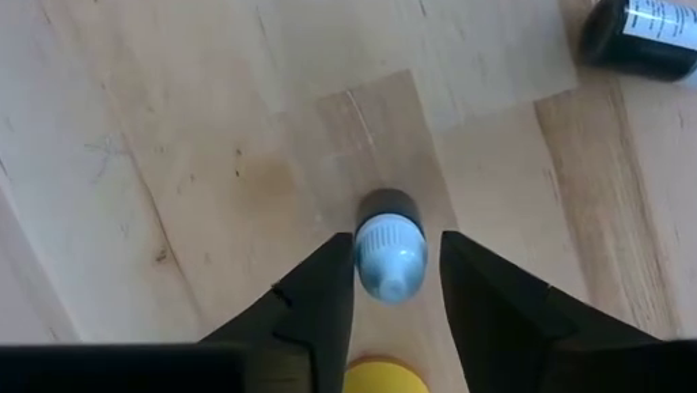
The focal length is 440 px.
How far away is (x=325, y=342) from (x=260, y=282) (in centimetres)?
7.7

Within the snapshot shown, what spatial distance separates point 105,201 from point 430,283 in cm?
10.5

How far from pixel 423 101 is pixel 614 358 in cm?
9.3

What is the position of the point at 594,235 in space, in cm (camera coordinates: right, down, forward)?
(7.5, 1.2, 13.1)

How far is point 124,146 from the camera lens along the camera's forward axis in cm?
13.6

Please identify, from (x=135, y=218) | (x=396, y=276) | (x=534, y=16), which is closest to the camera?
(x=396, y=276)

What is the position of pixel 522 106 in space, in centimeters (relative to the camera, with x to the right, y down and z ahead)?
(5.0, -2.6, 12.3)

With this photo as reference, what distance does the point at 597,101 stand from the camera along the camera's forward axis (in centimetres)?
12.1

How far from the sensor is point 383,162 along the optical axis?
0.429 ft

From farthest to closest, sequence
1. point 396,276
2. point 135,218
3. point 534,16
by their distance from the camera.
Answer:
point 135,218, point 534,16, point 396,276

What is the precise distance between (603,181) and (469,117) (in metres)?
0.045

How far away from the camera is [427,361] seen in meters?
0.147

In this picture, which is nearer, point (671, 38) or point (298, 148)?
point (671, 38)

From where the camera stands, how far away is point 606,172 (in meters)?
0.126

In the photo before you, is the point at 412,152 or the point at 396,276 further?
the point at 412,152

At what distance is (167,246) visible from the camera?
0.470ft

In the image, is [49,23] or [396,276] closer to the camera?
[396,276]

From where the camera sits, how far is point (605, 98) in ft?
0.396

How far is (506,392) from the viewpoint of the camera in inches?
2.74

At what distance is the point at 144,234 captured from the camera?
14.3 cm

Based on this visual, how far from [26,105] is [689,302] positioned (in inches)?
8.38

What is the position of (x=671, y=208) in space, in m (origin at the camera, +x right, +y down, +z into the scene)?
(0.096, 0.004, 0.127)

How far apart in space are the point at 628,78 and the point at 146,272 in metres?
0.157
